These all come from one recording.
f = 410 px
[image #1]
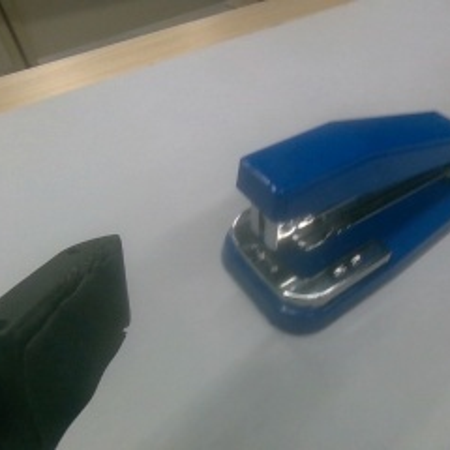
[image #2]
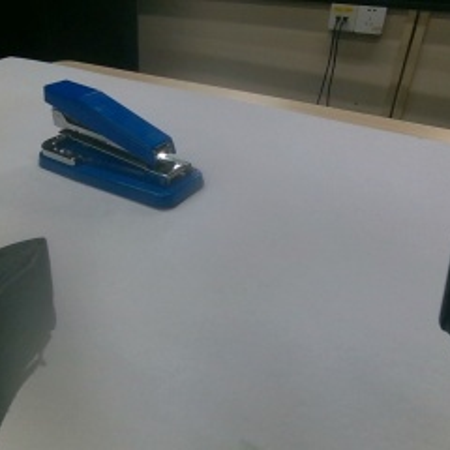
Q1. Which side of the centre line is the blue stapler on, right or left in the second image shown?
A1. Left.

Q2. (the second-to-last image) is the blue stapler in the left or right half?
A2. Right.

